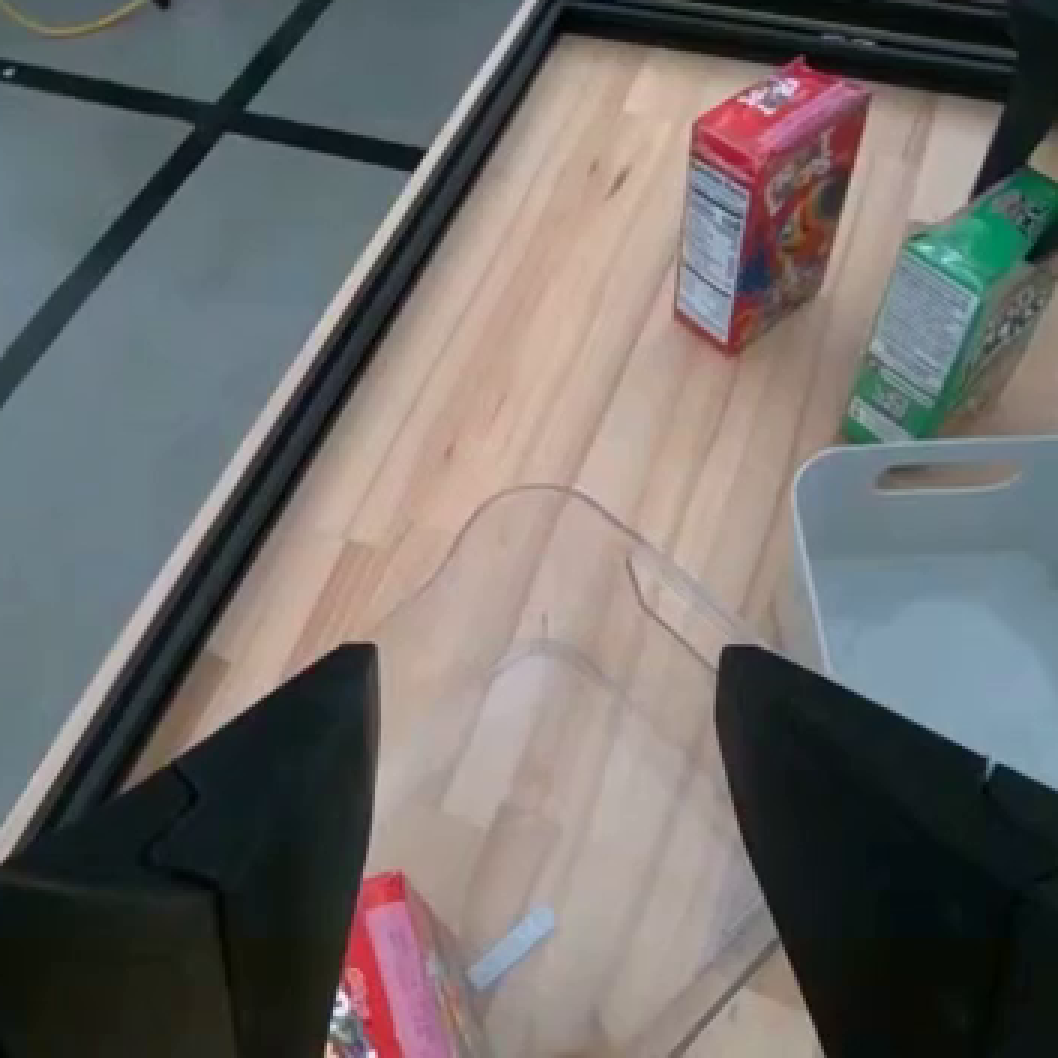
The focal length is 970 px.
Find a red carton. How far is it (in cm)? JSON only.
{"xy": [774, 142], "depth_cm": 41.4}
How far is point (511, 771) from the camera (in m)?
0.41
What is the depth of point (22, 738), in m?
1.34
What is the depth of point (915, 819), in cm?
6.8
